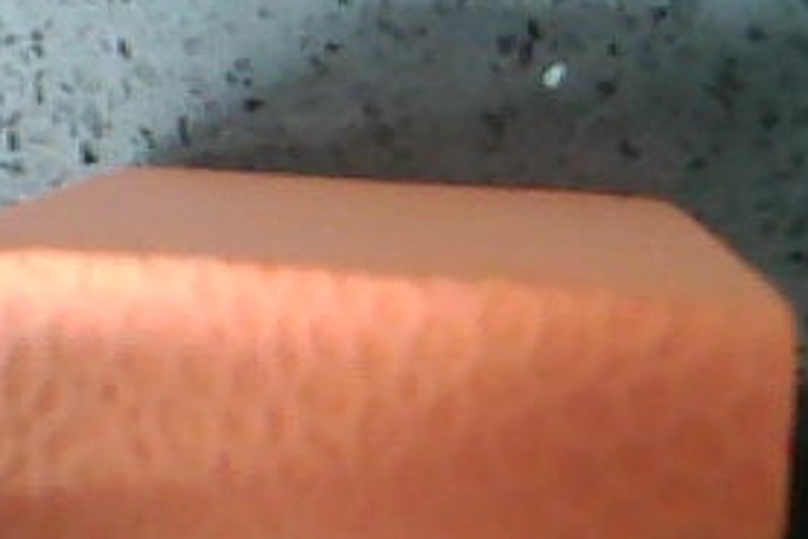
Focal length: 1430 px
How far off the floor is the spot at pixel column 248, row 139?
It's 0.0 inches up.
